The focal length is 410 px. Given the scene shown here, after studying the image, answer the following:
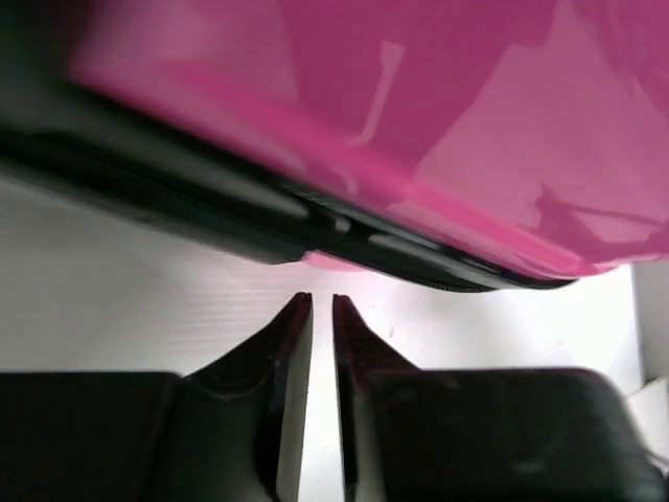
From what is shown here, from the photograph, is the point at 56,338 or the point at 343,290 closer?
the point at 56,338

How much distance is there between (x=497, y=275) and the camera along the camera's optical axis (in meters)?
0.12

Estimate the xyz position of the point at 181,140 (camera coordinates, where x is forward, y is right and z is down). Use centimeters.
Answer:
(7.2, -2.8, -2.1)

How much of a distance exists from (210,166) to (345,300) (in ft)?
0.23

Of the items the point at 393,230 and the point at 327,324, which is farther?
the point at 327,324

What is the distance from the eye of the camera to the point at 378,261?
0.353ft

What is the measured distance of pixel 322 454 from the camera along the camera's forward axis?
0.23 metres

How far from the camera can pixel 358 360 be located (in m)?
0.09

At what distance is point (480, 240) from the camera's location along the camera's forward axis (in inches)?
3.99

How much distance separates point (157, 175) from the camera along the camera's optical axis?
7.9 centimetres

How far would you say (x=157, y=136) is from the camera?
0.07m

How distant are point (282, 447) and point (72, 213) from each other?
0.14 metres

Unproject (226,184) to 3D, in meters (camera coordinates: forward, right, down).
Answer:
(0.080, -0.022, -0.014)

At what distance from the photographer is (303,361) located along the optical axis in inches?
5.14

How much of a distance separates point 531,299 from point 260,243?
1.150ft

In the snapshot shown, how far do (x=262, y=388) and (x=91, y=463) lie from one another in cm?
3.7
